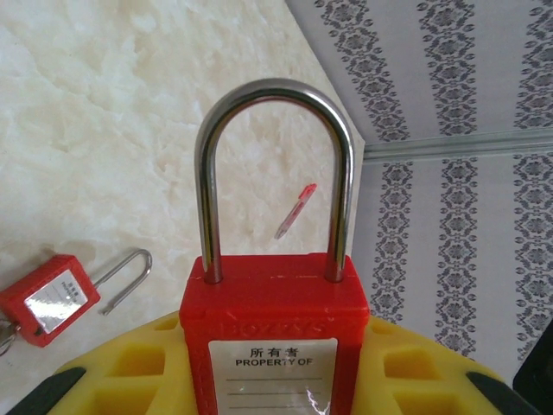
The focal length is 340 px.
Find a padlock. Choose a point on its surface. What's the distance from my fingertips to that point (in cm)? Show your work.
Where the fingertips would meet: pixel (273, 334), depth ≈ 9.4 cm
Padlock: pixel (53, 296), depth ≈ 20.9 cm
Forward = object depth - fingertip depth = 20.9 - 9.4 = 11.5 cm
Right of the fingertips ≈ -13.6 cm
Down from the fingertips ≈ 1.9 cm
Distance = √(forward² + right² + down²) = √(11.5² + (-13.6)² + 1.9²) = 17.9 cm
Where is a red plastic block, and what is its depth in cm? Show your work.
Pixel: (270, 297)
Opposite edges: (185, 334), (363, 334)
Apparent span = 363 - 185 = 178 px
Actual span ≈ 3.7 cm
Distance from the camera = focal length × actual span / apparent span = 340 × 3.7 / 178 = 7.1 cm
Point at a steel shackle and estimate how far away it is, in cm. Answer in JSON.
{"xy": [254, 92], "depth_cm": 5.9}
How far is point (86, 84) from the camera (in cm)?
24.7
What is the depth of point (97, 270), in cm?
25.5
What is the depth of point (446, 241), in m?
0.717
